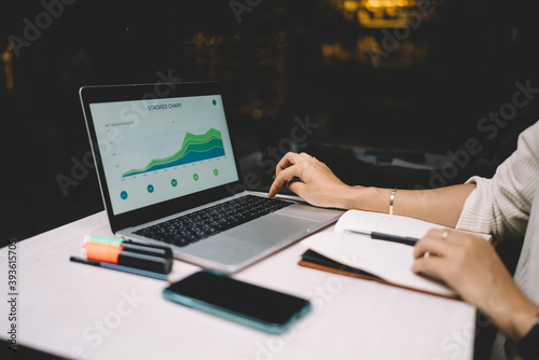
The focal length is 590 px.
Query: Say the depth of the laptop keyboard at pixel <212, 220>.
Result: About 802 millimeters
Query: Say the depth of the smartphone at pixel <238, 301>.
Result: About 582 millimeters
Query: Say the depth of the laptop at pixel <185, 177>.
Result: About 873 millimeters
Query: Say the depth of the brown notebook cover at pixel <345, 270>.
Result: About 661 millimeters
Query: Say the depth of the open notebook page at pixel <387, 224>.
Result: About 768 millimeters
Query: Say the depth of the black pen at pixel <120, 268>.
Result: About 661 millimeters
